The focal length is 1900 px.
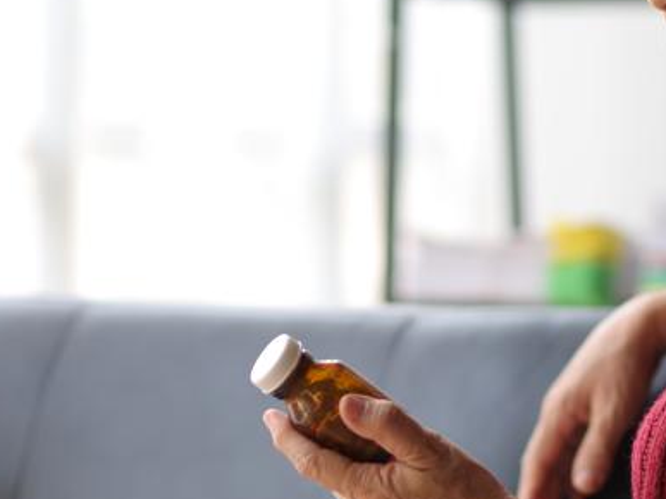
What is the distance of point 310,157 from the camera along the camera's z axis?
362 centimetres

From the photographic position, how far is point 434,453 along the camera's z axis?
3.83 ft

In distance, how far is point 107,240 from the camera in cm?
325

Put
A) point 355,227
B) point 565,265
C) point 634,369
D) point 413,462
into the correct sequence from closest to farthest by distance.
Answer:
point 413,462, point 634,369, point 565,265, point 355,227

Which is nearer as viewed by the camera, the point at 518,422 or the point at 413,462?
the point at 413,462

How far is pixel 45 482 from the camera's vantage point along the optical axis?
5.58 feet

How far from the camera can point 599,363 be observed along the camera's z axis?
1.51 metres

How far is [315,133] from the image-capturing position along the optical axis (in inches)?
142

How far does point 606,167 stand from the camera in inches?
155

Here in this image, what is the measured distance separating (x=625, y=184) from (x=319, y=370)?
9.16 feet

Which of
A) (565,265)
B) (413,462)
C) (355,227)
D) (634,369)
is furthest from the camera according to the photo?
(355,227)

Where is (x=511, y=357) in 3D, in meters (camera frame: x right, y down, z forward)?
(0.15, 0.09, 1.62)

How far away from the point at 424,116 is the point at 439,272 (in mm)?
1001

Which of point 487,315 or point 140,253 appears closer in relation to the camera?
point 487,315

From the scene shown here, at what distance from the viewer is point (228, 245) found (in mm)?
3470

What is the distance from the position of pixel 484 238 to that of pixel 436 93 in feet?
1.14

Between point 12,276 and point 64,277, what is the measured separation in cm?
14

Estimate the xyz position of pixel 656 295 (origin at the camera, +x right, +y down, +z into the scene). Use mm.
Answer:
(268, 38, 1566)

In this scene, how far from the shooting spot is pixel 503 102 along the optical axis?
382cm

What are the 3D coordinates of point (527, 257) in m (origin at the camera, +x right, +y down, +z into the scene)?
(0.31, 0.01, 3.02)

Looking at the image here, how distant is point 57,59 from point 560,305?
877 mm

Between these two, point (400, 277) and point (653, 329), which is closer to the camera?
point (653, 329)

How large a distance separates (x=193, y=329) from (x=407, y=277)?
1367 mm
